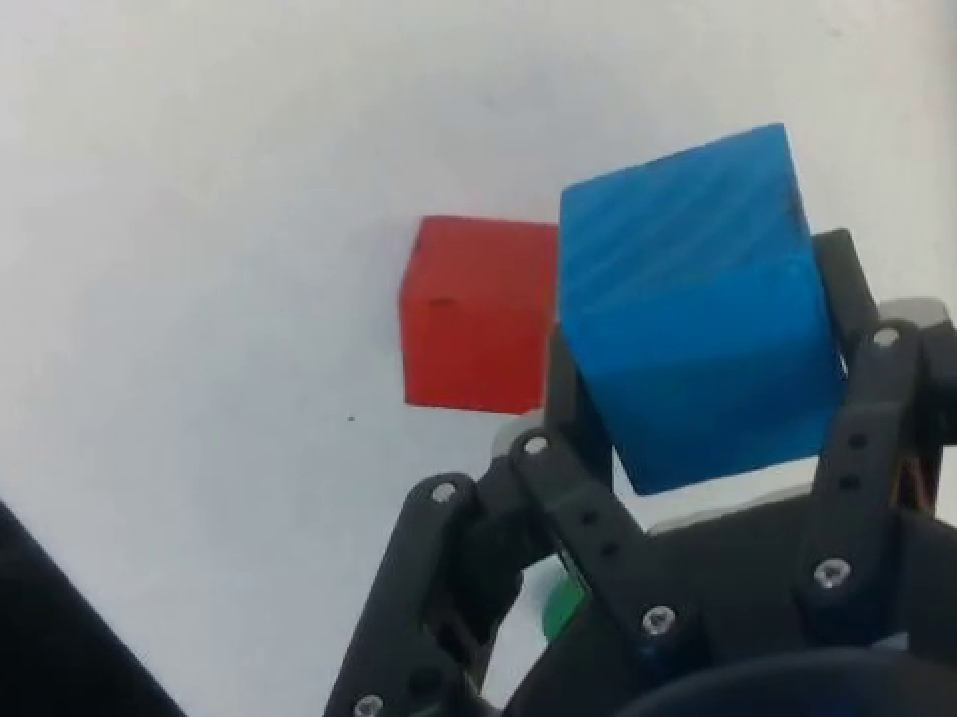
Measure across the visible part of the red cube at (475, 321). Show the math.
True size ≈ 6.7 cm
Endpoints: (469, 409), (483, 219)
Size in pixels = √((483 − 469)² + (409 − 219)²) = 191 px
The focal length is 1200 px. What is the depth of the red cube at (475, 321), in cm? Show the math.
Distance = focal length × true size / size in pixels = 1200 × 6.7 / 191 = 42.1 cm
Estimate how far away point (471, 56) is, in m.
0.39
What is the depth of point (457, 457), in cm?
51.3
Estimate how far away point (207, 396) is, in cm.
50.2
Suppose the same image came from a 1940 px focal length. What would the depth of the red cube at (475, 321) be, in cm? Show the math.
Distance = focal length × true size / size in pixels = 1940 × 6.7 / 191 = 68.1 cm
